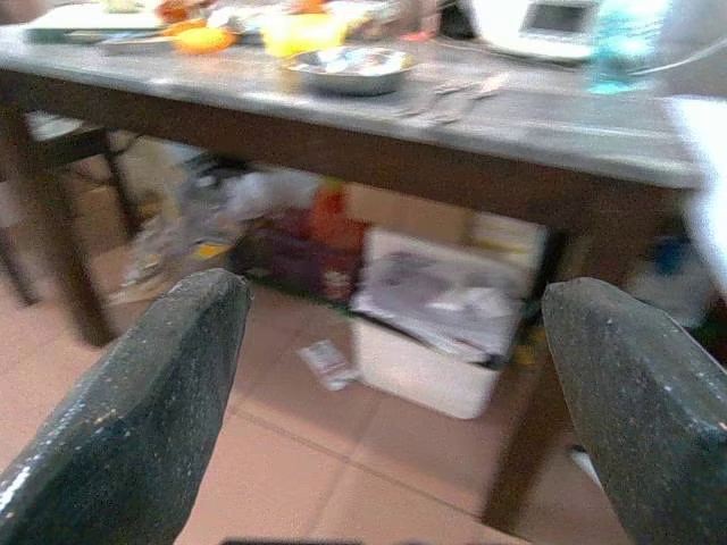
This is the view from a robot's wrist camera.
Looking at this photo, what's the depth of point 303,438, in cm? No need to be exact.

98 cm

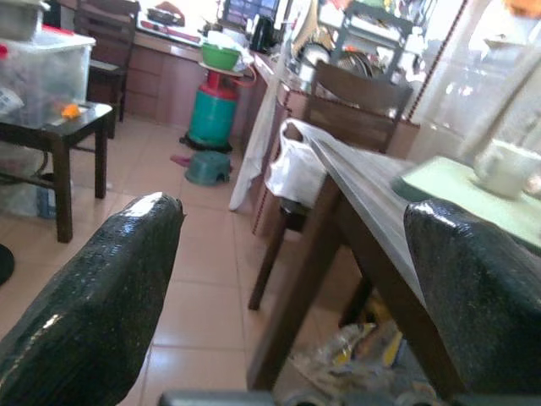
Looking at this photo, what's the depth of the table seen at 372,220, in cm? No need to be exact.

40 cm

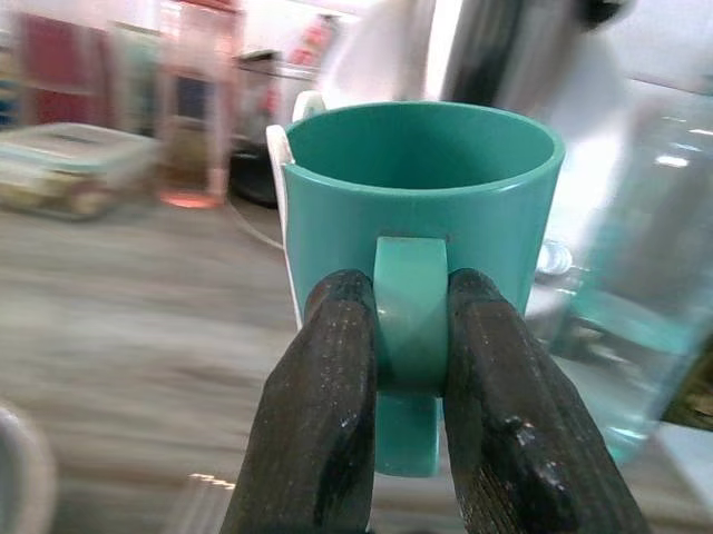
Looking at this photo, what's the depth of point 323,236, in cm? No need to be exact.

10 cm

